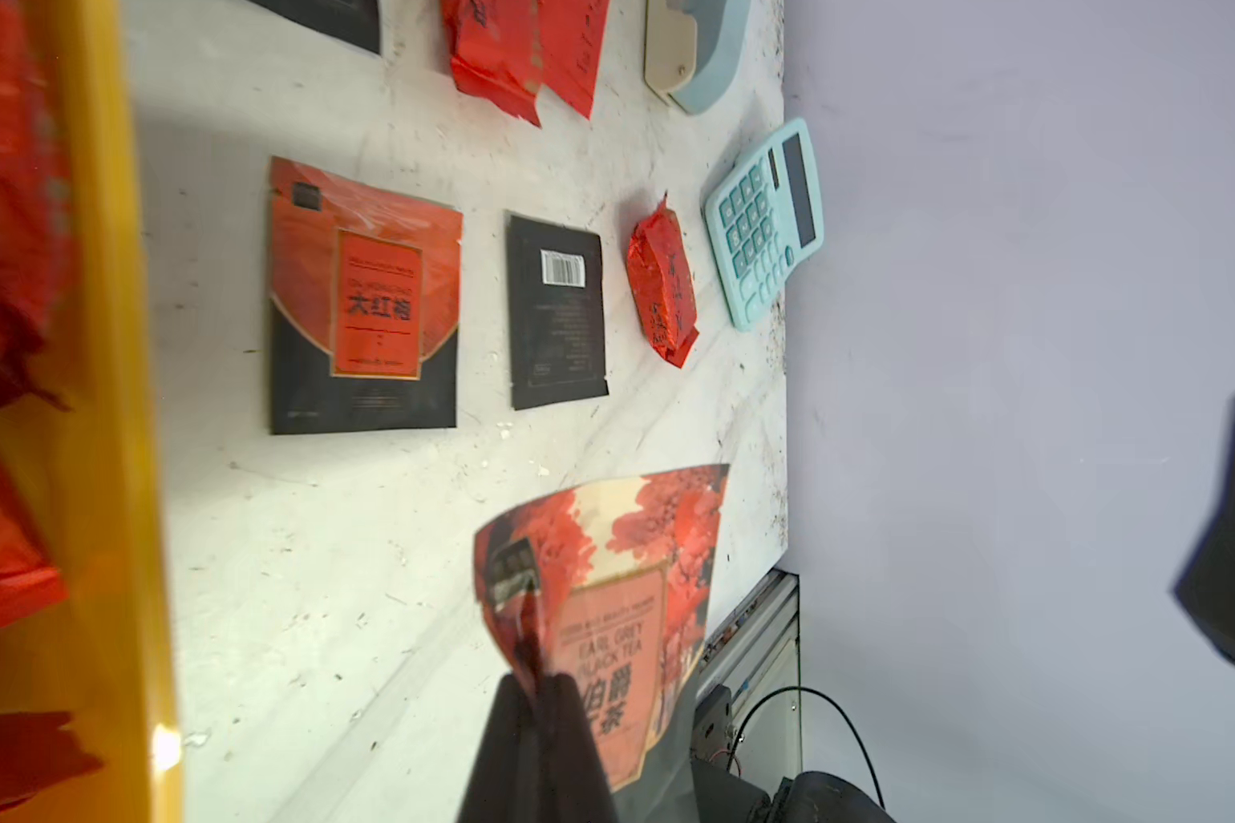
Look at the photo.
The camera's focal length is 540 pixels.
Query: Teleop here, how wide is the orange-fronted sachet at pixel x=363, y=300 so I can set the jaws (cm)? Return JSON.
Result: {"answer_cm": 7.6}
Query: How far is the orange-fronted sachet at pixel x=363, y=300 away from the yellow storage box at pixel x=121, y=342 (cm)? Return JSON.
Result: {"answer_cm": 10.9}
